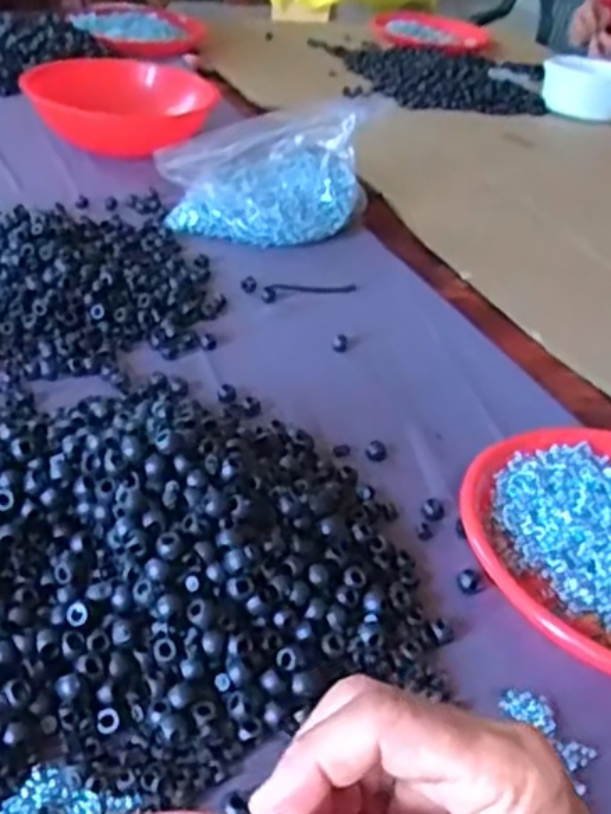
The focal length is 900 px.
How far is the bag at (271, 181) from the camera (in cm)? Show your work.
Edge pixels: (156, 154), (375, 114)
True size ≈ 25.0 cm
Apparent size = √((375 - 156)² + (154 - 114)²) = 223 px
Distance = focal length × true size / apparent size = 900 × 25.0 / 223 = 100.9 cm
